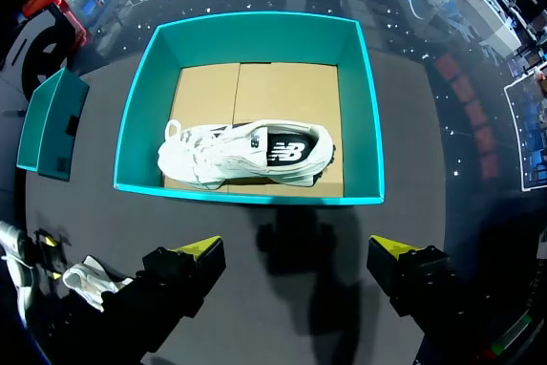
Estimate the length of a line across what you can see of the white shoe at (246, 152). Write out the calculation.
True size ≈ 7.4 cm
Opposite edges: (246, 123), (246, 178)
Apparent size = 178 - 123 = 55 px
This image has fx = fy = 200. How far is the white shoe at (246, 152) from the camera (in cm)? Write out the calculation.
Distance from the camera = focal length × true size / apparent size = 200 × 7.4 / 55 = 26.9 cm
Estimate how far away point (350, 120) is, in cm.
33.2
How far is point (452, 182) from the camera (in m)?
0.401
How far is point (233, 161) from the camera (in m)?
0.248
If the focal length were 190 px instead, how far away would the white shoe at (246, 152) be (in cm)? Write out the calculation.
Distance from the camera = focal length × true size / apparent size = 190 × 7.4 / 55 = 25.6 cm
